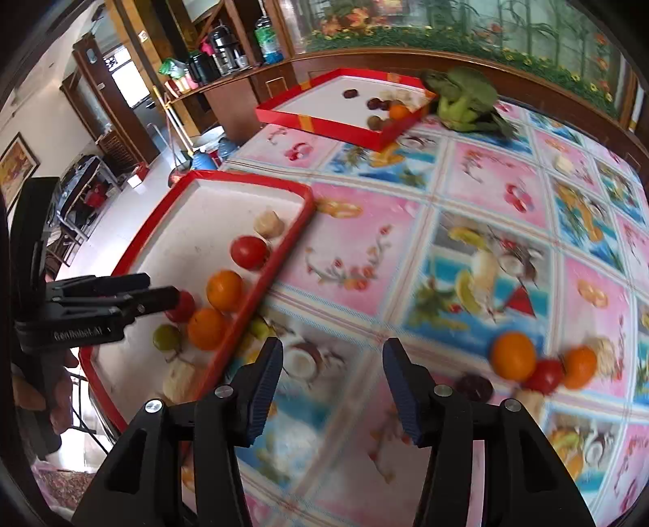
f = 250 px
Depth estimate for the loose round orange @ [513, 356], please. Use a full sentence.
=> From where the picture was taken, the loose round orange @ [513, 356] is about 12.3 cm away.
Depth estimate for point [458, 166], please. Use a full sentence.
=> From where the picture was taken, point [458, 166] is about 24.9 cm away.
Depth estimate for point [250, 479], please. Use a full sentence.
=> From where the picture was taken, point [250, 479] is about 13.5 cm away.
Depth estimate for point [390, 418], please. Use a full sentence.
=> From where the picture was taken, point [390, 418] is about 14.6 cm away.
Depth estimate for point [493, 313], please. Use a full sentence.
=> From where the picture was taken, point [493, 313] is about 16.5 cm away.
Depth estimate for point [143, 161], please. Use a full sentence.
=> From where the picture was taken, point [143, 161] is about 239.4 cm away.
